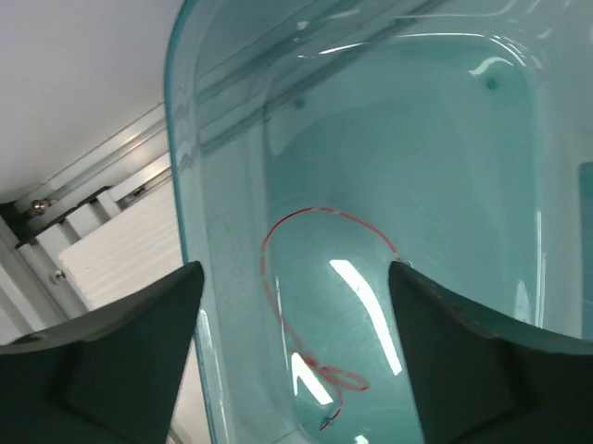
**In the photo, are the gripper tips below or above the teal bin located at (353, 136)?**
Below.

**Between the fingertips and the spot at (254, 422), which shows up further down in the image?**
The spot at (254, 422).

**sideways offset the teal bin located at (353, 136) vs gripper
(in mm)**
Right 39mm.

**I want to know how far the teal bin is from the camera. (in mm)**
247mm.

